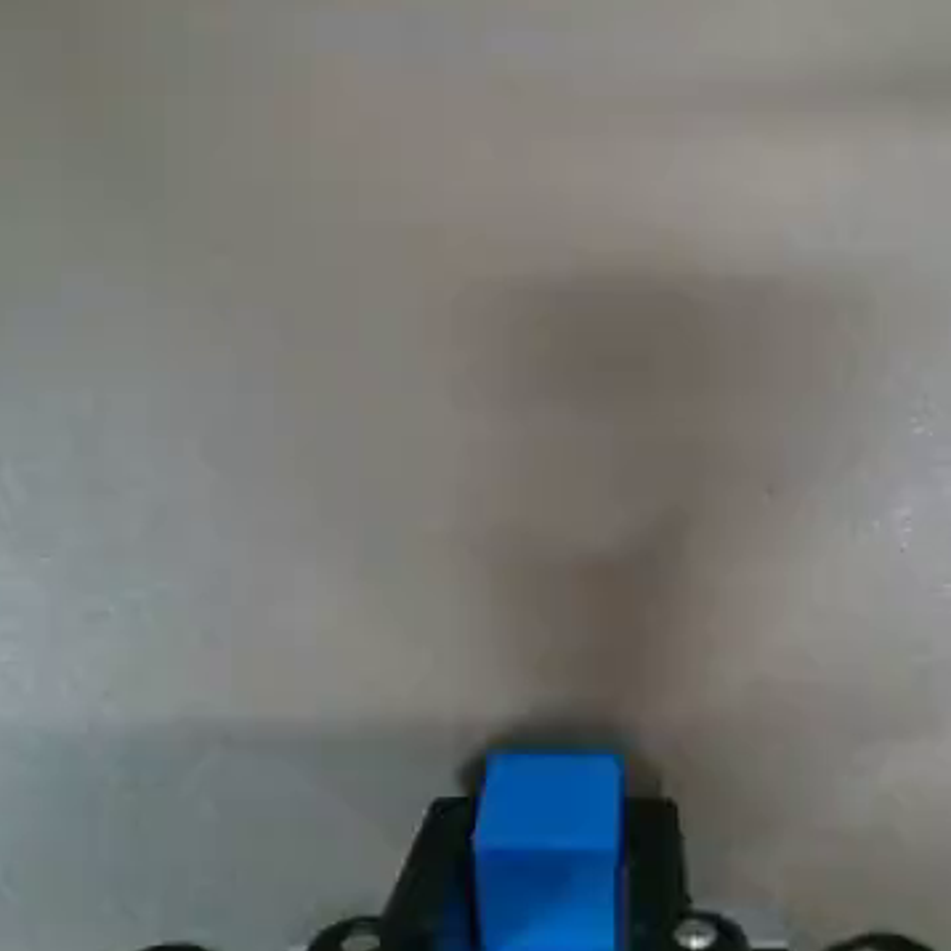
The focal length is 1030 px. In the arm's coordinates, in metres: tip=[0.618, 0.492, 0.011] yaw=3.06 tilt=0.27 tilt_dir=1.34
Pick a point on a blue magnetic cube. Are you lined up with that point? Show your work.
Blue magnetic cube: pixel (551, 814)
Spot straight below the gripper: (560, 842)
Error right in the image ≈ 0.001 m
Error up in the image ≈ 0.017 m
Image right, in the arm's axes = (cos(yaw), sin(yaw)) = (cos(3.06), sin(3.06)) = (-0.997, 0.082)
Image up, in the arm's axes = (-sin(yaw), cos(yaw)) = (-0.082, -0.997)
Move = error right × image right + error up × image up = 0.001 × (-0.997, 0.082) + 0.017 × (-0.082, -0.997) = (-0.002, -0.017) m
Goal = tip + move = (0.618, 0.492) + (-0.002, -0.017) = (0.616, 0.475) m
Distance to move = √((-0.002)² + (-0.017)²) = 0.017 m
Lined up (within 0.02 m)? 0.017 < 0.02, so yes
